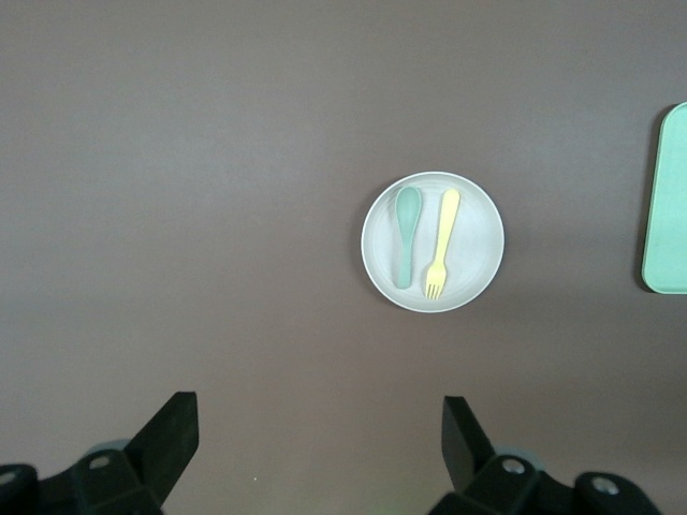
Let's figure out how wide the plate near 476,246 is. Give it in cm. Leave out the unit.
20.3
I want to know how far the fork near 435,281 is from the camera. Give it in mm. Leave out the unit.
605
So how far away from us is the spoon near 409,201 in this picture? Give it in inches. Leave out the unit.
23.1
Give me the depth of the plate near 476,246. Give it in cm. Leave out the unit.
60.0
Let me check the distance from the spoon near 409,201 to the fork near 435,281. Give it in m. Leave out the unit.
0.122
